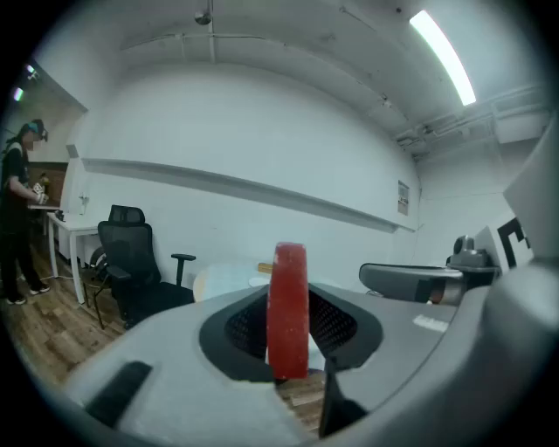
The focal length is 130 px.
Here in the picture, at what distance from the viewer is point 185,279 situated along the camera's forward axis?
119.8 centimetres

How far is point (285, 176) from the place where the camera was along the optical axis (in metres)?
1.274

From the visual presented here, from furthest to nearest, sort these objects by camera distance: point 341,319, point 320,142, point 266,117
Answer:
1. point 320,142
2. point 266,117
3. point 341,319

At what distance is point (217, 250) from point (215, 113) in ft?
4.832

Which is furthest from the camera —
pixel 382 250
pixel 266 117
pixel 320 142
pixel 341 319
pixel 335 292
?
pixel 382 250

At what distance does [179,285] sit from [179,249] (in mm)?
389

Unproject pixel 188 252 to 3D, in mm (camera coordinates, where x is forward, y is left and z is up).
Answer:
(1214, 991, -322)

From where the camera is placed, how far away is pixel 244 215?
4.404 ft

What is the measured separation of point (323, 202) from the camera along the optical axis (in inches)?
57.84

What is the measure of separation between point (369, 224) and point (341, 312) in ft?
6.817

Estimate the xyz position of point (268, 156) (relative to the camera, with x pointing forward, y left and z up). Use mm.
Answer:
(1235, 129, 660)

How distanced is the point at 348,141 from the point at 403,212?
151.3 cm

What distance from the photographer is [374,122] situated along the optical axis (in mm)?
1595

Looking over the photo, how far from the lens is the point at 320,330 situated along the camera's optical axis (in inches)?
3.28

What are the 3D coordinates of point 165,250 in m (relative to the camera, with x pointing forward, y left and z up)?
(1.157, 1.271, -0.304)

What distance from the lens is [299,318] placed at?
78mm

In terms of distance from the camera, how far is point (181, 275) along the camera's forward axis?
1.001m

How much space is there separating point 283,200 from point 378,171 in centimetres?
146.8

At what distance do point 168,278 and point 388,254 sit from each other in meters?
3.157

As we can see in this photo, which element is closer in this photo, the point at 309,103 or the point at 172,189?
the point at 172,189

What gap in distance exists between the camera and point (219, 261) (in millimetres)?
1285

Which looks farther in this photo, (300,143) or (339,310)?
(300,143)

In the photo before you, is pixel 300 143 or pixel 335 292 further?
pixel 300 143
